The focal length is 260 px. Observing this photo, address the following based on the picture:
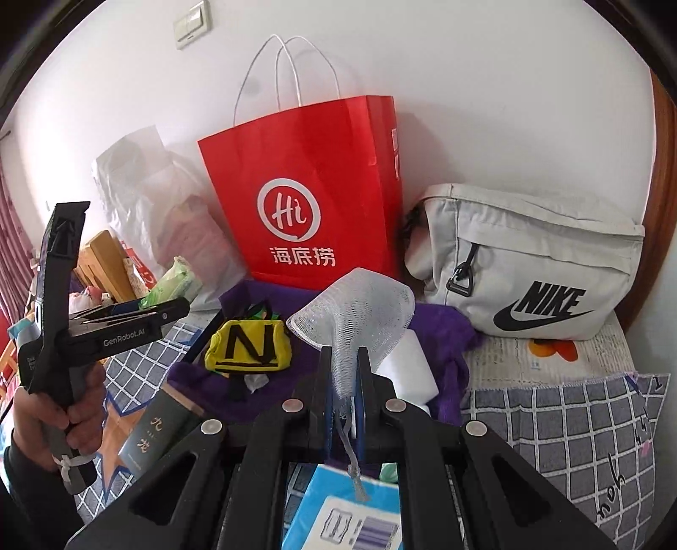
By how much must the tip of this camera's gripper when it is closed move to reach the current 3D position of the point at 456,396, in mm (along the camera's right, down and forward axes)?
(109, 69, 92)

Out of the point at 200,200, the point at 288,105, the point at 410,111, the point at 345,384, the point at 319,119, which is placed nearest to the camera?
the point at 345,384

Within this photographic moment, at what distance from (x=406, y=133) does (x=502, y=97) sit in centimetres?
15.2

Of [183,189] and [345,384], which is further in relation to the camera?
[183,189]

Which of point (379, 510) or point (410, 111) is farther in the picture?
point (410, 111)

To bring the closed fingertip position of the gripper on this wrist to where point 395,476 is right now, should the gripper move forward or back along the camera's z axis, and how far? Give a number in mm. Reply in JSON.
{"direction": "forward", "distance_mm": 25}

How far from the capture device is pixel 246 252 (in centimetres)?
37.3

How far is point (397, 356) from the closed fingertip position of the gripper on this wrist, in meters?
0.124

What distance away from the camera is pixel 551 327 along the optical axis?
24.6 centimetres

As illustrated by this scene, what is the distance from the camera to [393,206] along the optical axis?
0.301 meters

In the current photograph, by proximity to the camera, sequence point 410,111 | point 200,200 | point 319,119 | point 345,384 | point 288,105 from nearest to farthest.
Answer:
point 345,384 < point 319,119 < point 410,111 < point 288,105 < point 200,200

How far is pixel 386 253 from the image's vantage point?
0.303m

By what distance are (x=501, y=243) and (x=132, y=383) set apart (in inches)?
22.37

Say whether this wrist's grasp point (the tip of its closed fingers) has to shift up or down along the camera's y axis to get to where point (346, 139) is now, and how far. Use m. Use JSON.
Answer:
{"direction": "up", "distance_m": 0.181}

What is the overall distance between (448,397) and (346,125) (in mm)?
280

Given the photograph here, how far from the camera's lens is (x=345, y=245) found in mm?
305

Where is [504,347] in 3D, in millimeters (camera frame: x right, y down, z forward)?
(207, 77, 283)

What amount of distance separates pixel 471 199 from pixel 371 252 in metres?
0.131

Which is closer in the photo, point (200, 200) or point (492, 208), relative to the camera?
point (492, 208)

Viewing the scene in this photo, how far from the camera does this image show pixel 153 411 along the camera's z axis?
0.209 meters

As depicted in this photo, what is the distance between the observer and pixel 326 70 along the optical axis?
10.54 inches

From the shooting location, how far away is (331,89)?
286mm

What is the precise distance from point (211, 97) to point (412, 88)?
331 millimetres

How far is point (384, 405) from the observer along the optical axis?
0.077 m

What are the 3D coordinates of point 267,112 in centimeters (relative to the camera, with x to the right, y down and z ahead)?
(-11.9, -27.3, 32.4)

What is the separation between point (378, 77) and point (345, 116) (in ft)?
0.445

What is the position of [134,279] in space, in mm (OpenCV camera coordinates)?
(-746, -31, 706)
